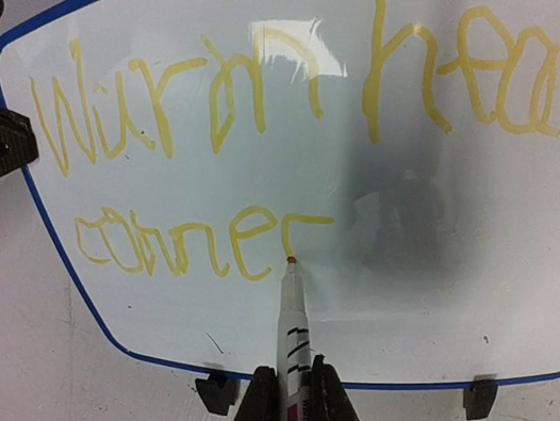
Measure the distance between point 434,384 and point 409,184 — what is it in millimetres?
122

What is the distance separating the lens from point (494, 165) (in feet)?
0.355

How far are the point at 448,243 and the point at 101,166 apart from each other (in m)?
0.147

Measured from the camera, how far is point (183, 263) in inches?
6.51

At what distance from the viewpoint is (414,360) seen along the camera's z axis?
165mm

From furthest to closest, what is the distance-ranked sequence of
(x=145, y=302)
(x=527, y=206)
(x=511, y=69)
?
(x=145, y=302) > (x=527, y=206) > (x=511, y=69)

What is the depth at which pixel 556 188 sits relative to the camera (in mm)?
105

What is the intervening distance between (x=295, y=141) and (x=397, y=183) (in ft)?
0.124

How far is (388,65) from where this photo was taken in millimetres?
102

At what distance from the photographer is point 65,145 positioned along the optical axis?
14.7 centimetres

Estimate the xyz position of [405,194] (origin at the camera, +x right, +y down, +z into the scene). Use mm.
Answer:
(43, -5, 122)

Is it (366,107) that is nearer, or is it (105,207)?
(366,107)

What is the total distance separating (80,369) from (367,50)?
0.310 m

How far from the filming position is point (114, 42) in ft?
0.383

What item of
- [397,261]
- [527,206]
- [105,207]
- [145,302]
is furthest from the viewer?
[145,302]

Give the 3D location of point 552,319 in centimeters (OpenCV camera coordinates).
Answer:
(12.6, 5.2, 13.4)

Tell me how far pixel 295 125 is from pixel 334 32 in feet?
0.109

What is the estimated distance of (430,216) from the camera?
0.124m

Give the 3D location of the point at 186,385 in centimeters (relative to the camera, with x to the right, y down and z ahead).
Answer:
(-6.6, 12.3, 23.4)

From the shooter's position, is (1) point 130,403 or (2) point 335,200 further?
(1) point 130,403

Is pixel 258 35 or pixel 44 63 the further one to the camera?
pixel 44 63

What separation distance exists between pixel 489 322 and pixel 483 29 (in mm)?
123

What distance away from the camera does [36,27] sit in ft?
0.390
